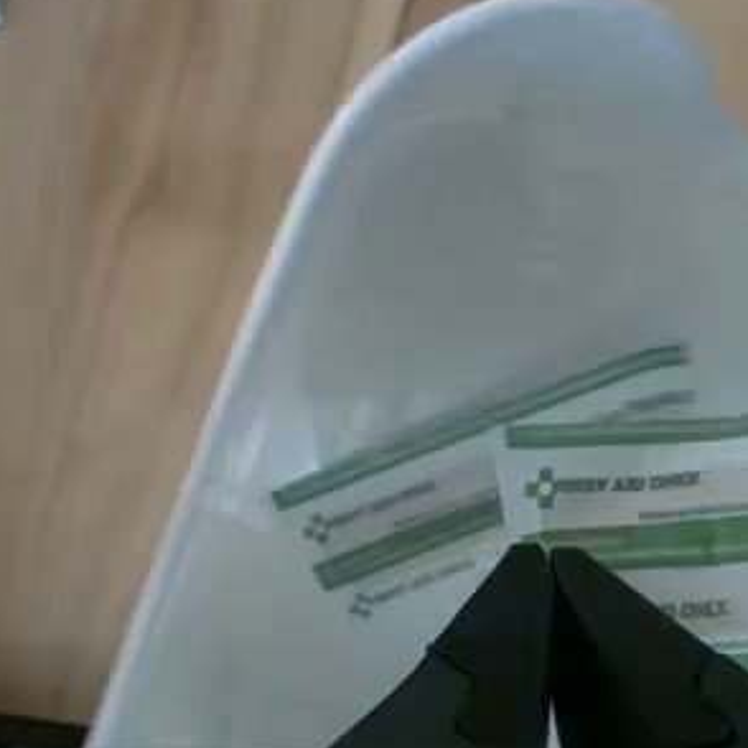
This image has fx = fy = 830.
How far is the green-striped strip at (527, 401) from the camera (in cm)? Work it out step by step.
Actual size ≈ 8.7 cm
Edges: (274, 494), (680, 346)
Size in the image = √((680 − 274)² + (494 − 346)²) = 432 px
Depth = focal length × actual size ÷ size in the image = 830 × 8.7 ÷ 432 = 16.7 cm
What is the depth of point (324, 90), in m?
0.139
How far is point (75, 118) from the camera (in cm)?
13.5
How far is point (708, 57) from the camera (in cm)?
14.4
